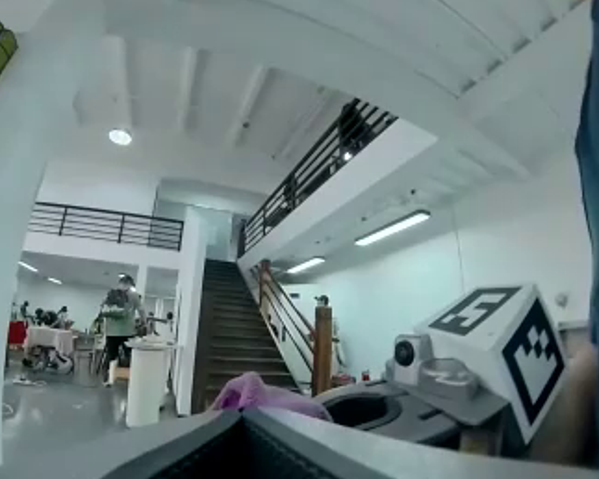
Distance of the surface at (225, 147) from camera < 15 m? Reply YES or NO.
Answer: YES
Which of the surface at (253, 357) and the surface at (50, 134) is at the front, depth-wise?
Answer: The surface at (50, 134)
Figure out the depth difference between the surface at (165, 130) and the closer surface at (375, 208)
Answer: Approximately 2.62 m
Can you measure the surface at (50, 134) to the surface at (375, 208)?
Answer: Approximately 3.40 m
